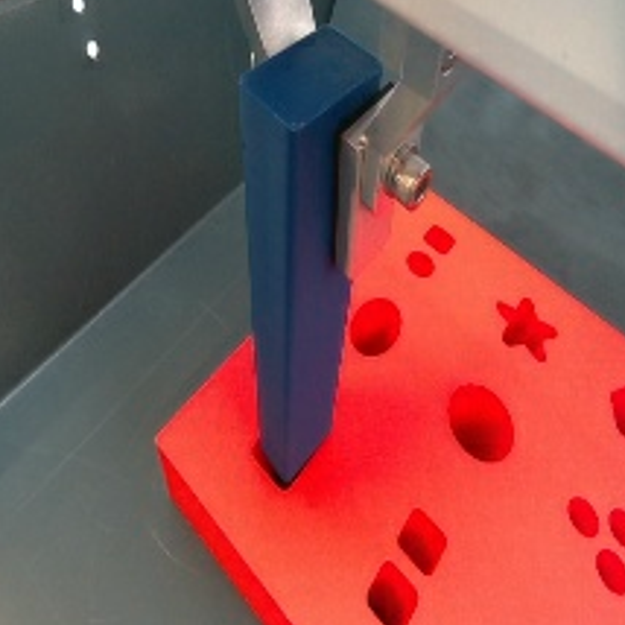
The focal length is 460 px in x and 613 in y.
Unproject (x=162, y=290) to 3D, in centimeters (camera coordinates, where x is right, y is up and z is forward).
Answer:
(-10.8, 1.2, 32.5)

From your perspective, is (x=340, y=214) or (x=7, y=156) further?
(x=7, y=156)

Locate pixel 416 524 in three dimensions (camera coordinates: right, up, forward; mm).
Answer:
(50, -77, 221)

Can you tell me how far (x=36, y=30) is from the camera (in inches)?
9.39

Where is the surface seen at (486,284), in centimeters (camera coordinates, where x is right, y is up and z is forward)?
(11.2, 1.3, 29.3)

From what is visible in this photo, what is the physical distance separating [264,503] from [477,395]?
12.8 centimetres

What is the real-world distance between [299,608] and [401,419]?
8.7 centimetres

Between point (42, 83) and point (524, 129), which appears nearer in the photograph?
point (42, 83)

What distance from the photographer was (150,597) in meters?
0.230

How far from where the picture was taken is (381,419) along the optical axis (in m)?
0.237

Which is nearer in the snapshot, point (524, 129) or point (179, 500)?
point (179, 500)

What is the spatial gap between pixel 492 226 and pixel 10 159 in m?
0.336

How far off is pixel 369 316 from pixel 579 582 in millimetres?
146

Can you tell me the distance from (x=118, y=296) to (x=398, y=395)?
0.201m

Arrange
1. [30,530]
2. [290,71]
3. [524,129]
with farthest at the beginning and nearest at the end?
[524,129] → [30,530] → [290,71]

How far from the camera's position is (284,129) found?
0.346 ft

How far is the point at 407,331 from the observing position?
0.878 feet

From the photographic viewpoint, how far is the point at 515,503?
22.2 centimetres

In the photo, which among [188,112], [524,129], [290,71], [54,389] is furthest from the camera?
[524,129]

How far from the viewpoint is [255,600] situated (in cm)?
21.8

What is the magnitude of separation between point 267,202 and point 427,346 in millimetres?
165

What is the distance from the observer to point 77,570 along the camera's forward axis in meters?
0.232

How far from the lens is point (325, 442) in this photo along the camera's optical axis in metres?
0.228
